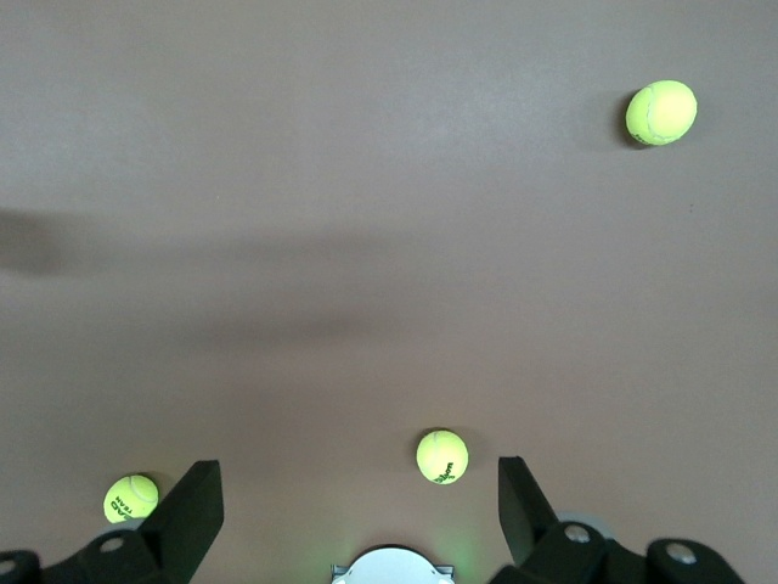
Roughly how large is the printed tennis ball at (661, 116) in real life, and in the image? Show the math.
Actual span: about 6.4 cm
Opposite edges: (661, 80), (661, 144)
Span in pixels = 144 - 80 = 64 px
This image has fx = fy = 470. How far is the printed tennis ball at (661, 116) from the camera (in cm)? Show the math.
Distance from the camera = focal length * actual span / span in pixels = 470 * 6.4 / 64 = 47.0 cm
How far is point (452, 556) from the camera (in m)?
0.71
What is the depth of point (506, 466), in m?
0.15
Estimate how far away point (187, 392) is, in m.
0.65
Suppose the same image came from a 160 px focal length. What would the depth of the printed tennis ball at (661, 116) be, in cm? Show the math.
Distance from the camera = focal length * actual span / span in pixels = 160 * 6.4 / 64 = 16.0 cm
